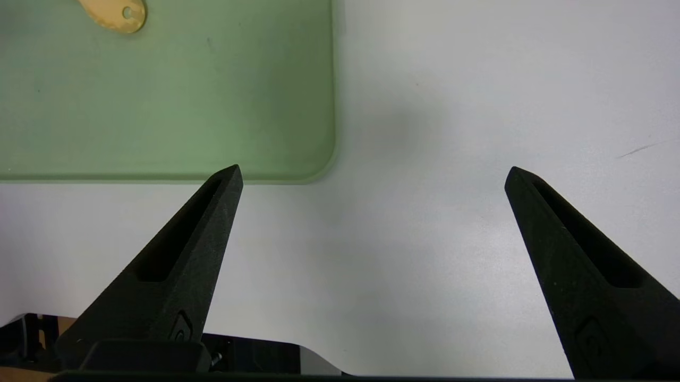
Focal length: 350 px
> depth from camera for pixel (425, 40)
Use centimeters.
~24.4 cm
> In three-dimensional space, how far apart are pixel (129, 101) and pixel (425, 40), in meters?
~0.253 m
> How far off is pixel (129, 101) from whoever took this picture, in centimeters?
~30.0 cm
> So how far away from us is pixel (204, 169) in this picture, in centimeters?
~29.4 cm
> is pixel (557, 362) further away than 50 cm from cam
no
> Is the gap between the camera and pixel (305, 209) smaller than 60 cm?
yes
